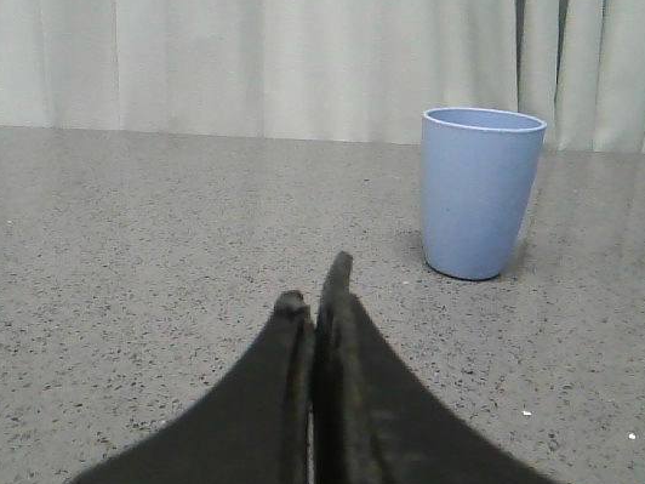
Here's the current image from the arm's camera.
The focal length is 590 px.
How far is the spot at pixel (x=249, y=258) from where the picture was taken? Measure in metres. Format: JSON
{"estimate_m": 0.420}
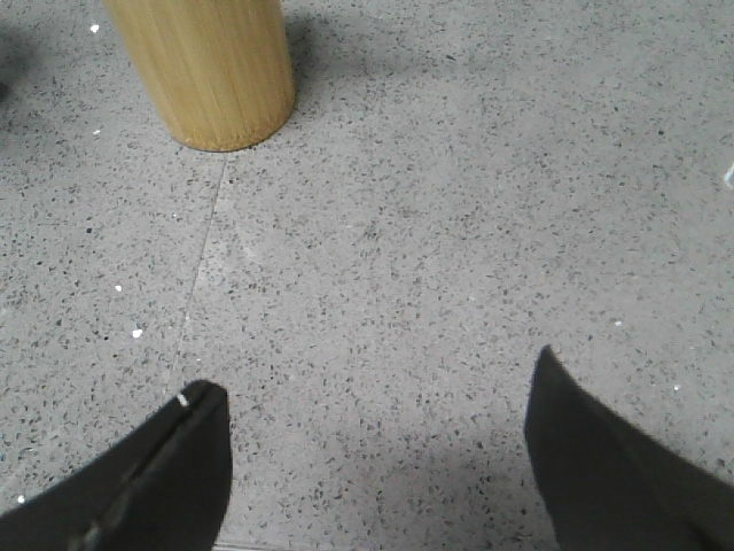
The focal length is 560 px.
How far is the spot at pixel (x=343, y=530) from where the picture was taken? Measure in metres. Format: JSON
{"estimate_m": 0.221}
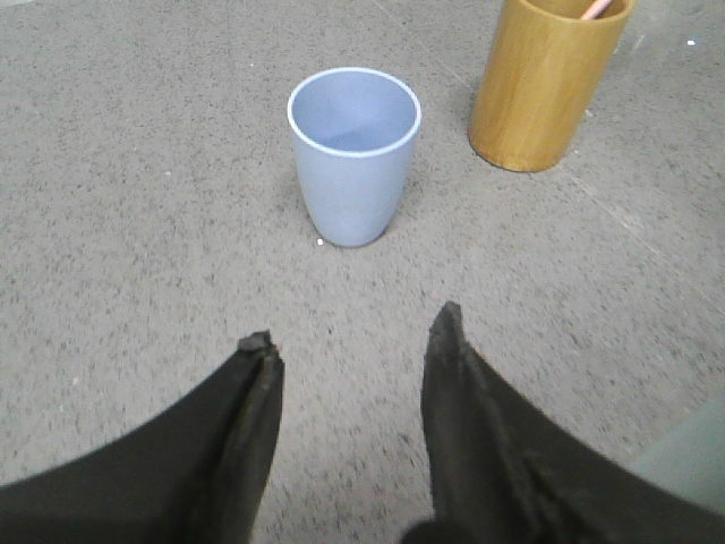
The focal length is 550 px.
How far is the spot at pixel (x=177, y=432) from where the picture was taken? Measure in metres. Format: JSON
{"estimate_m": 0.077}
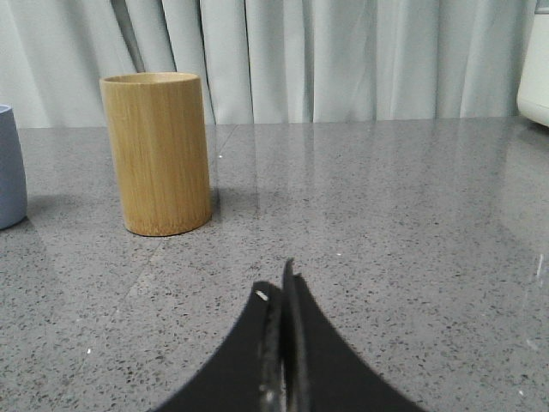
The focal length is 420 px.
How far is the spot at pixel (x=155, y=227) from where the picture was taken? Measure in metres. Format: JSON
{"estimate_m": 0.364}
